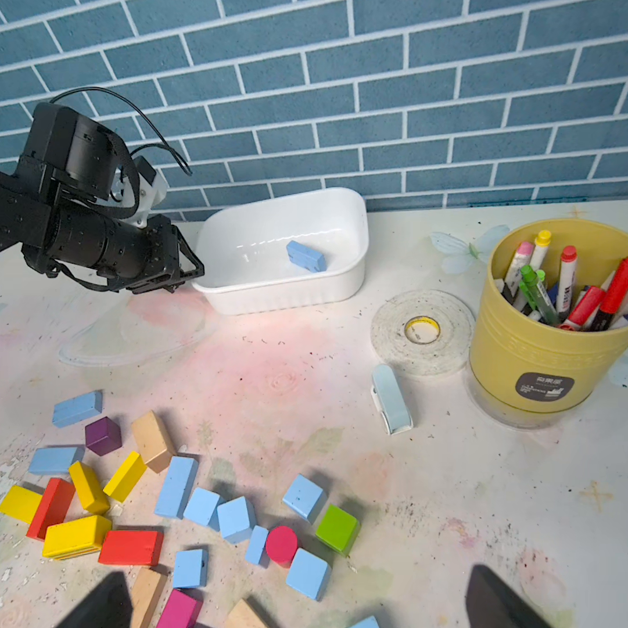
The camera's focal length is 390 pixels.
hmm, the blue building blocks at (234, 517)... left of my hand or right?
left
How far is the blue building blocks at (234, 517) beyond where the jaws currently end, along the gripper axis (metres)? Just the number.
0.216
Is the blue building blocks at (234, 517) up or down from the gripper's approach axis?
down
